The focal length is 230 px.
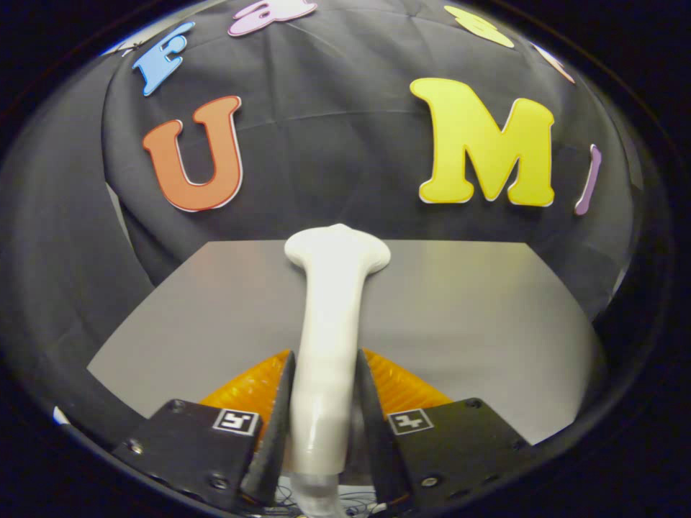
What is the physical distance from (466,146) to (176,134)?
61.0 centimetres

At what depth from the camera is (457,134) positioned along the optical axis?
1.071ft

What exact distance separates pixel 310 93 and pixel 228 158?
22.8 cm

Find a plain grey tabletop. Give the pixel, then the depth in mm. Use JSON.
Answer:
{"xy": [473, 317], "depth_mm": 155}

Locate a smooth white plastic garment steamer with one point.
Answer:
[331, 309]

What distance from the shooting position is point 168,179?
0.401 meters

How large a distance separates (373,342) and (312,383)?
5.6 cm

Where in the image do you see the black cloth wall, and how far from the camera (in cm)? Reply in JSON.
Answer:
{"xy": [331, 158], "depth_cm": 40.9}

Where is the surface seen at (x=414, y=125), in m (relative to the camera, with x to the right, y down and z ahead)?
(0.133, -0.285, 0.349)

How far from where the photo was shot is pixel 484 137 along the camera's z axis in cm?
31.7

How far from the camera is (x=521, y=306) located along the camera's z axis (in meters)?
0.160

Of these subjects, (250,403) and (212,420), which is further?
(250,403)

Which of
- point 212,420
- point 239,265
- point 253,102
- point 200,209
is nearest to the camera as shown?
point 212,420

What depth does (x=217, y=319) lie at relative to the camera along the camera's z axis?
161mm

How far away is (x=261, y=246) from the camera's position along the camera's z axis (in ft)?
0.925

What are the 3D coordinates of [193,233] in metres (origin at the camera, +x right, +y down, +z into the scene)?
(-0.385, -0.077, 0.495)

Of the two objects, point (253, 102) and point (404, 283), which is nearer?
point (404, 283)

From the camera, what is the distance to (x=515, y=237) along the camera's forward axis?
0.430m

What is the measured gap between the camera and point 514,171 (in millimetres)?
342

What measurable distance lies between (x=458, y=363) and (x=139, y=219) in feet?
2.310
